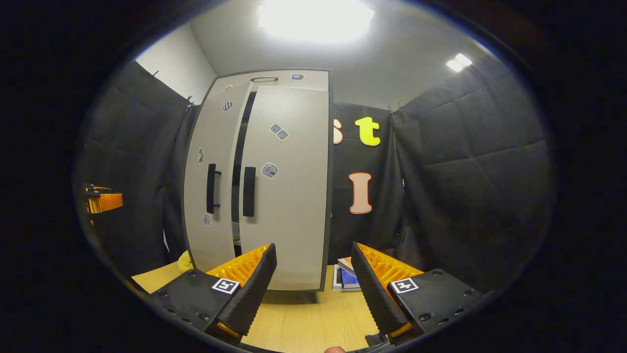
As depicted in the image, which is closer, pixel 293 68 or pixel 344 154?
pixel 293 68

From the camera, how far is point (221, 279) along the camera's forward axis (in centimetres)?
6.3

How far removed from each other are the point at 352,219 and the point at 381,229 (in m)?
0.26

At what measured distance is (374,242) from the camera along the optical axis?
1096 mm

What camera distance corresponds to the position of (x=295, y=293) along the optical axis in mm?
499

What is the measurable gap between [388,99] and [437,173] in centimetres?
92.0

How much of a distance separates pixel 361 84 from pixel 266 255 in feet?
5.11

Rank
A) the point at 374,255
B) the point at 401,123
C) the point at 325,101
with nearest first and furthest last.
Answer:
1. the point at 374,255
2. the point at 325,101
3. the point at 401,123

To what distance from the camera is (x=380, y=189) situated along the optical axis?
1.13 metres

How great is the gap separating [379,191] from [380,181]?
0.295 ft

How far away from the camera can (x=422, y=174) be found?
2.629 feet

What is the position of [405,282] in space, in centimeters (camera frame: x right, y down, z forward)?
(5.2, 6.6, 6.1)

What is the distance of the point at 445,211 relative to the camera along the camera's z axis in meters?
0.60

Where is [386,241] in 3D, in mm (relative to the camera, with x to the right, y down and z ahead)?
(565, 547, 1068)

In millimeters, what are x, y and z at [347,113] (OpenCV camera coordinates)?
(256, -613, 1148)

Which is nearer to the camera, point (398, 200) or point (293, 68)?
point (293, 68)

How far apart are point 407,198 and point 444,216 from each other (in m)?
0.39

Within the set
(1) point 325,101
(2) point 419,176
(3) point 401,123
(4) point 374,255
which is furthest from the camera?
(3) point 401,123

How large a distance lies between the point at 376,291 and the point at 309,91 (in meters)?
0.52

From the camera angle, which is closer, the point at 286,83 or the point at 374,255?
the point at 374,255

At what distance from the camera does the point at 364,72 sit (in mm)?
1132

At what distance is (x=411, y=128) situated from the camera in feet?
2.97

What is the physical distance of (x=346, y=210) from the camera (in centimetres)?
109.0
